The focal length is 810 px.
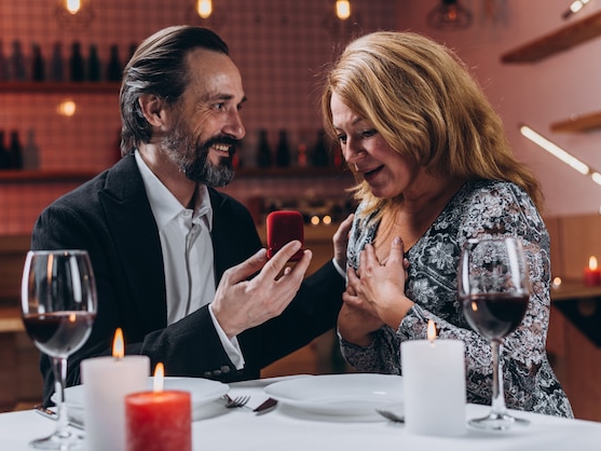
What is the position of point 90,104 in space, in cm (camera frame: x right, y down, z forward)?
(-138, -79, 532)

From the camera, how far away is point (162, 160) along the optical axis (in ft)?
6.44

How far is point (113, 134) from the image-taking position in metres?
5.36

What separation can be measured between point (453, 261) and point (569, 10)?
2591 mm

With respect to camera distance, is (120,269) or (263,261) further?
(120,269)

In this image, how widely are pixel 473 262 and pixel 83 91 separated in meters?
4.59

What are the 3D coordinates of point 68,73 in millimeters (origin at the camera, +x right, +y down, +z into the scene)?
(-1499, -980, 5255)

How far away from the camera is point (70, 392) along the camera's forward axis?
1133mm

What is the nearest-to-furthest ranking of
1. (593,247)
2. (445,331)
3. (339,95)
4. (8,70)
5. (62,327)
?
(62,327), (445,331), (339,95), (593,247), (8,70)

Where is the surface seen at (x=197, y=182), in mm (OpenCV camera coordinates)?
(-247, -103, 1960)

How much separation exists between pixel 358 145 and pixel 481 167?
0.84 ft

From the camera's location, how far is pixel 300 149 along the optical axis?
5684mm

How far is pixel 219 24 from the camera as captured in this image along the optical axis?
5349 millimetres

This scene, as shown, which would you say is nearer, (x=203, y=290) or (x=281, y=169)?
(x=203, y=290)

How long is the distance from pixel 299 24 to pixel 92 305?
5013 mm

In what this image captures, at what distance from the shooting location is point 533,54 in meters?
3.95

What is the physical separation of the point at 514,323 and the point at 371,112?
2.41 ft

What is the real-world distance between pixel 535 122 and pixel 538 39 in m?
0.48

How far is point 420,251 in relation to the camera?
1.66 m

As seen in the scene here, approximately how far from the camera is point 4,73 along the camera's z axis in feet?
16.7

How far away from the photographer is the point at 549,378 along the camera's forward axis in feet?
5.01

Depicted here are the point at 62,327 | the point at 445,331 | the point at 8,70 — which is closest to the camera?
the point at 62,327

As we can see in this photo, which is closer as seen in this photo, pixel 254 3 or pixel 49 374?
pixel 49 374
